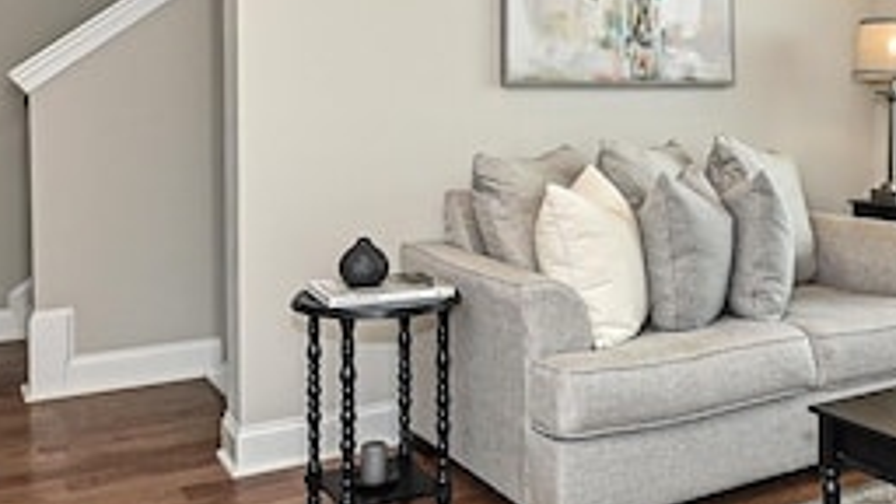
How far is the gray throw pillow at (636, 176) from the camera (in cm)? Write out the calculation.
Endpoints: (593, 164), (692, 164)
Actual size ~ 33.7 cm
Size in the image = 692 - 593 = 99 px
Focal length ~ 1070 px
Distance = focal length * actual size / size in the image = 1070 * 33.7 / 99 = 364.2 cm
